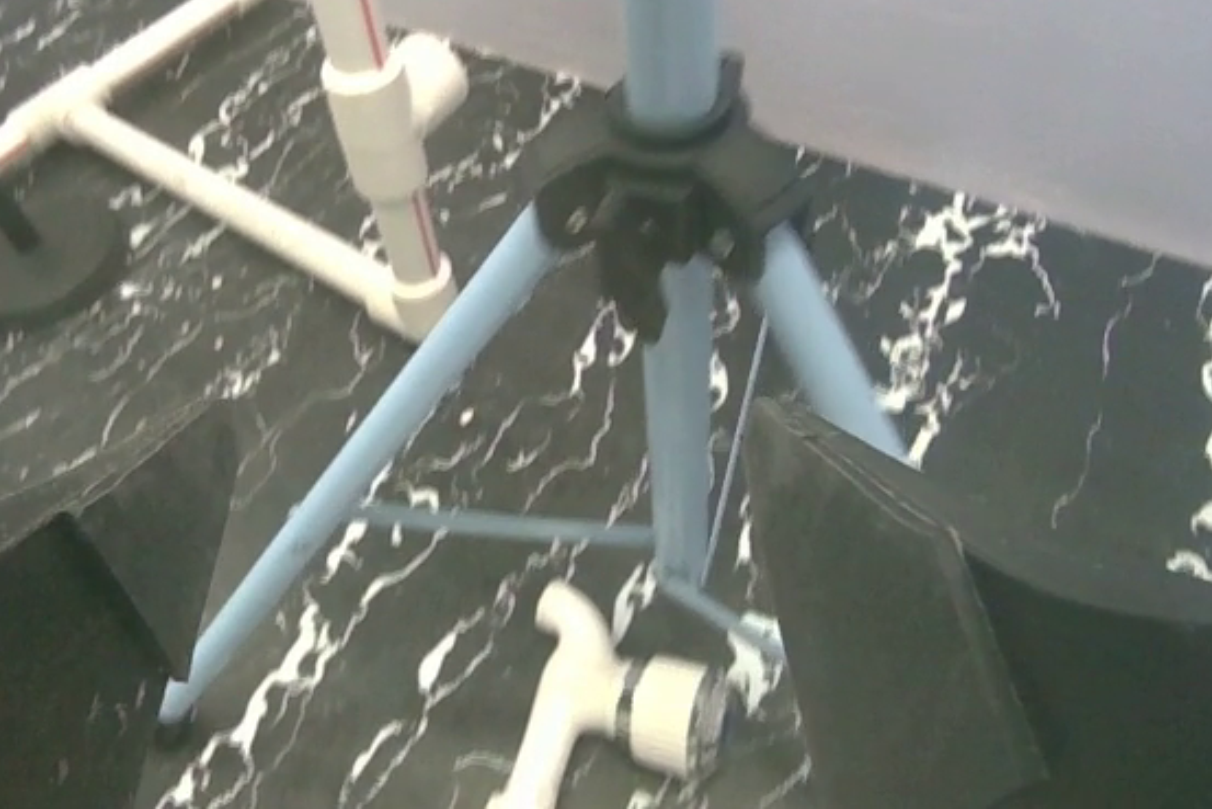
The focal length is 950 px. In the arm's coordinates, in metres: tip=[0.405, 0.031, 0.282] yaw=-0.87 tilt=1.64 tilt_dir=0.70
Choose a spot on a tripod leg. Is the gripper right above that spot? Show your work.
Tripod leg: at (522, 259)
Spot straight below the gripper: below the image
Error right in the image: about 0.003 m
Error up in the image: about 0.068 m
Image right, in the arm's axes = (cos(yaw), sin(yaw)) = (cos(-0.87), sin(-0.87)) = (0.645, -0.764)
Image up, in the arm's axes = (-sin(yaw), cos(yaw)) = (0.764, 0.645)
Move = error right * image right + error up * image up = 0.003 * (0.645, -0.764) + 0.068 * (0.764, 0.645) = (0.054, 0.042) m
Target = tip + move = (0.405, 0.031) + (0.054, 0.042) = (0.459, 0.073) m
Length of the move = sqrt(0.054^2 + 0.042^2) = 0.068 m
Lined up (within 0.02 m)? 0.068 >= 0.02, so no
